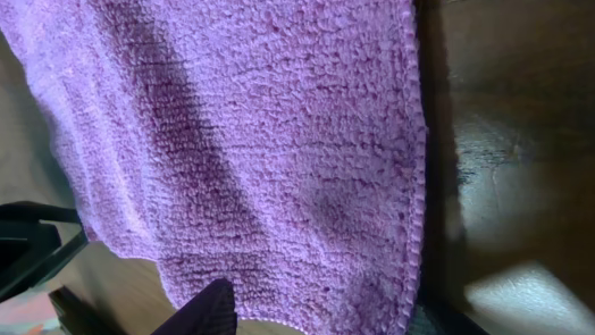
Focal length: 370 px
Operator: Tell me which of the surface at (317, 239) and the surface at (11, 90) is more distant from the lens.
Robot: Comparing how far the surface at (317, 239) and the surface at (11, 90) are from the camera, the farther is the surface at (11, 90).
Operator: From the camera, how far is the surface at (211, 94)?
Robot: The depth of the surface at (211, 94) is 11.6 centimeters.
Operator: What's the 3D distance the surface at (317, 239) to the surface at (392, 193)?
Robot: distance from the surface at (317, 239) to the surface at (392, 193) is roughly 2.9 centimeters
Operator: The surface at (107, 206) — depth?
Robot: The camera is separated from the surface at (107, 206) by 21.3 centimeters.
Operator: How far is the surface at (392, 193) from where the picture was taken?
Robot: The estimated depth of the surface at (392, 193) from the camera is 8.1 centimeters.
Operator: Is the surface at (225, 127) further back in the scene than the surface at (501, 276)? Answer yes or no.
Robot: Yes
